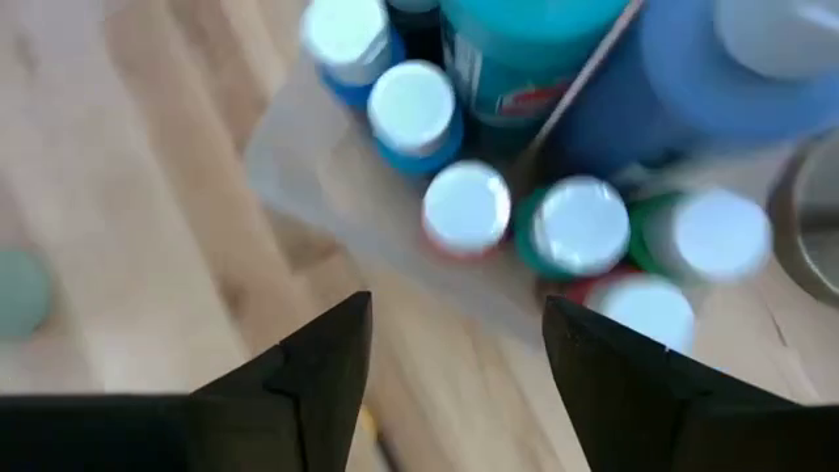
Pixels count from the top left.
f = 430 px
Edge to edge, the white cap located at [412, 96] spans 27 millimetres.
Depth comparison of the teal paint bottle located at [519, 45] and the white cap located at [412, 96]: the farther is the white cap.
